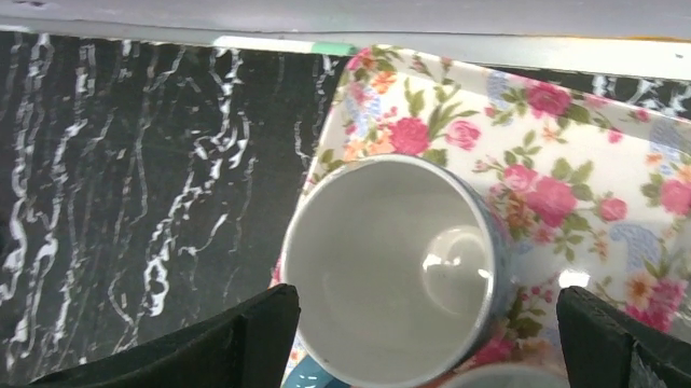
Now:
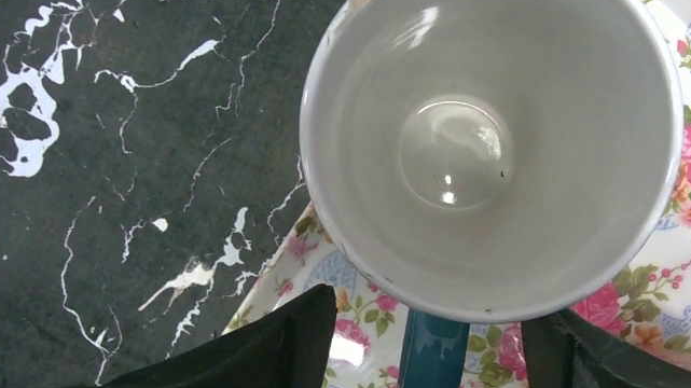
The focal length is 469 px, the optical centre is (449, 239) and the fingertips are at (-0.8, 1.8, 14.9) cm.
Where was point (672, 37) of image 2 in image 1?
[480, 108]
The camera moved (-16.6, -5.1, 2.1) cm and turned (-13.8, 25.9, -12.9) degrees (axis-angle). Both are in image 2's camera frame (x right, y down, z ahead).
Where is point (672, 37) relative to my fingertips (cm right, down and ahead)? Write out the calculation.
In image 1: (480, 108)
Lens distortion: small
With the camera's turn undone = (480, 108) rotated by (13.8, -25.9, 12.9) degrees = (300, -54)
Shift in x = 300 - 672 = -372 px
Pixels from centre = 300 - 449 = -149 px
Depth = (focal length * move right - pixels from centre * move ahead) / shift = (469 * (-16.6) - (-149) * 2.1) / (-372) = (-7785.4 - (-312.9)) / (-372) = -7472.5 / (-372) = 20.1 cm
Right of the camera ≈ 9.7 cm
Down from the camera ≈ -8.8 cm
From the fingertips = (right, down, depth) - fingertips = (9.7, -8.8, 20.1) - (-0.8, 1.8, 14.9) = (10.5, -10.6, 5.2) cm
Between the fingers? no
